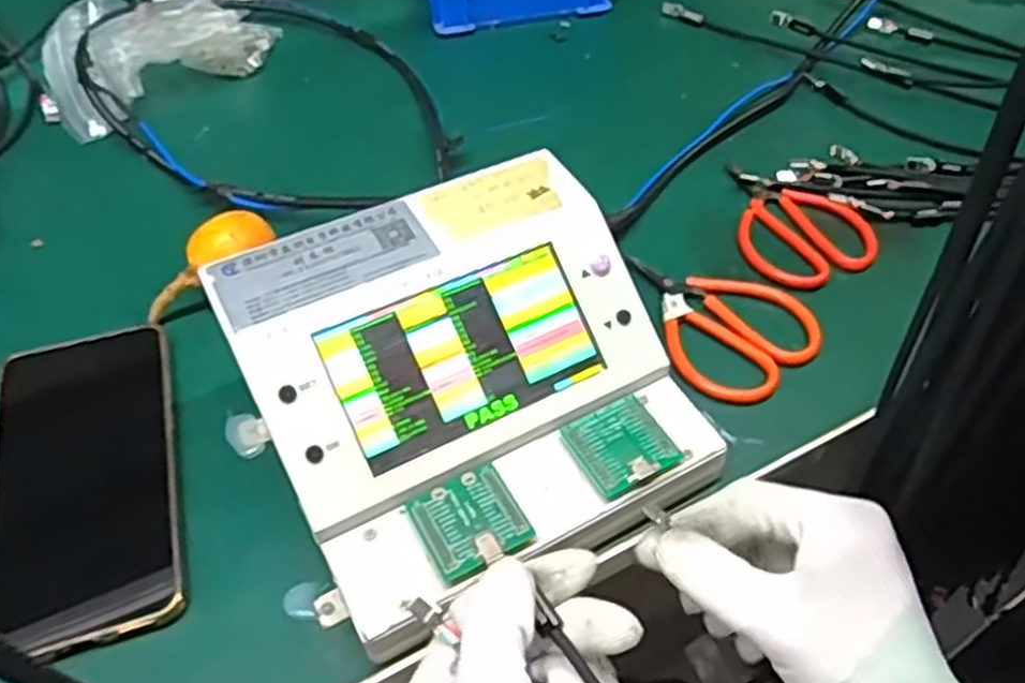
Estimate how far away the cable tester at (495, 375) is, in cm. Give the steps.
Edge pixels: (217, 260), (412, 646)
Actual size ≈ 18.6 cm
Size in the image = √((412 - 217)² + (646 - 260)²) = 432 px
Focal length ≈ 850 px
Distance = focal length × actual size / size in the image = 850 × 18.6 / 432 = 36.6 cm
